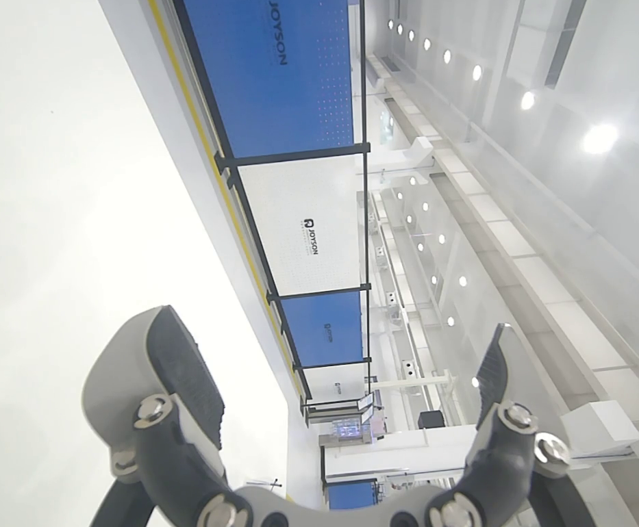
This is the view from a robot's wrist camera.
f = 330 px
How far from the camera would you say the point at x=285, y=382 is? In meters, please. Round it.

3.07 meters

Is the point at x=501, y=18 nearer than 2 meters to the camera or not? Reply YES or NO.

NO

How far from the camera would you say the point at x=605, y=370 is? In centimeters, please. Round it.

251 centimeters

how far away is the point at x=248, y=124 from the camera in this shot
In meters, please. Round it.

2.18 meters

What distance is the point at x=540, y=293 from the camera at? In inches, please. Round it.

126 inches

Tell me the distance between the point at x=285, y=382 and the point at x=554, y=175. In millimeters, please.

3633 millimeters

